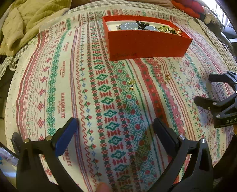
ok so the spot at (115, 146) and the patterned cloth at (71, 91), which one is further away from the camera in this shot

the patterned cloth at (71, 91)

What distance is the spot at (95, 137) from the camera at, in inches? No need to be exact.

~4 inches

Is the spot at (81, 128) farther from the camera than the spot at (146, 87)?

no

Tell me the distance between the camera and the spot at (142, 143). In inches, please. No need to be exact.

~4 inches

So which is further, the spot at (111, 41) or the spot at (63, 140)?

the spot at (111, 41)

Straight-line distance, the spot at (63, 140) to the spot at (146, 87), in inches? No need to be exact.

~5 inches

Give me the direct distance from the patterned cloth at (71, 91) to the spot at (81, 128). In inches, please. No need to be exact.

~2 inches

